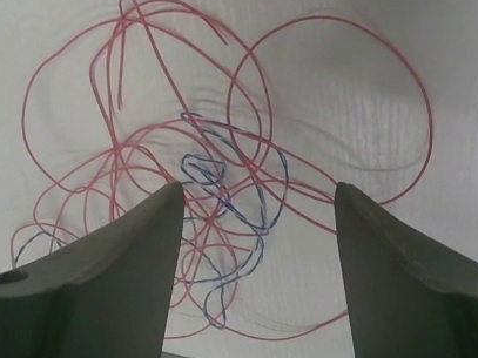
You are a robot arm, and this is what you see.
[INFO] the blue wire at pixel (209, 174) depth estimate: 23.4 centimeters
